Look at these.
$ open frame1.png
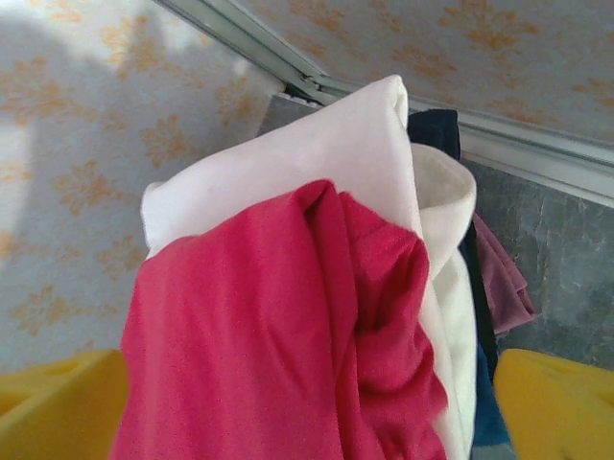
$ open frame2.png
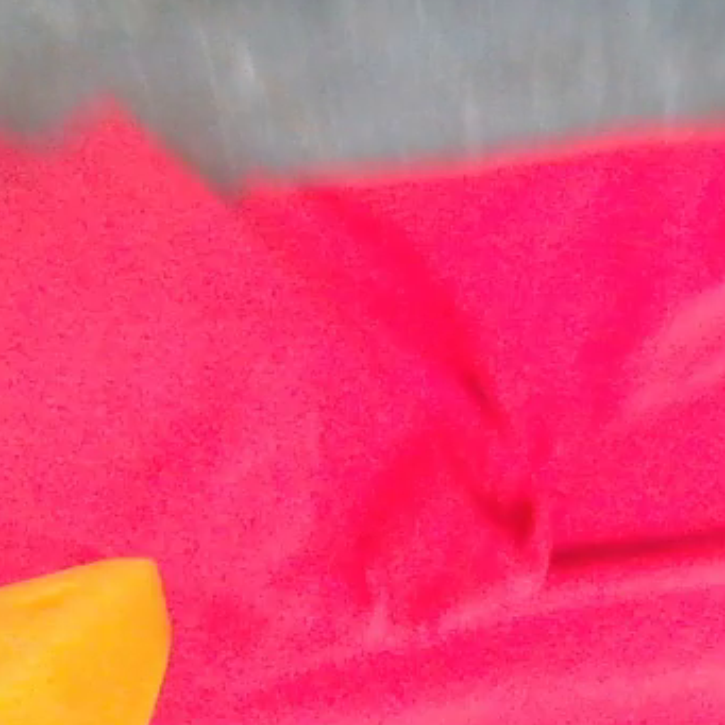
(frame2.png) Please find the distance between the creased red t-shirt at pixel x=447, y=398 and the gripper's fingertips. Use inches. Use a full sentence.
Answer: From the end effector fingertips to the creased red t-shirt at pixel x=447, y=398 it is 4.7 inches.
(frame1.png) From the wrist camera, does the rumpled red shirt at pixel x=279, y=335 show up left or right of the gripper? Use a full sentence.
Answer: Horizontally, the rumpled red shirt at pixel x=279, y=335 is offset from the gripper to the left.
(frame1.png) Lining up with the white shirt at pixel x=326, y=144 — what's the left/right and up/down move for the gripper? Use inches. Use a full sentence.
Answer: The lateral and vertical move bringing the gripper in line with the white shirt at pixel x=326, y=144 is 0.3 inches to the right and 1.1 inches up.
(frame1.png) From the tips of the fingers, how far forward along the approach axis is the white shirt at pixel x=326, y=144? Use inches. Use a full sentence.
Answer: The fingertips would come level with the white shirt at pixel x=326, y=144 after a forward move of 4.7 inches.
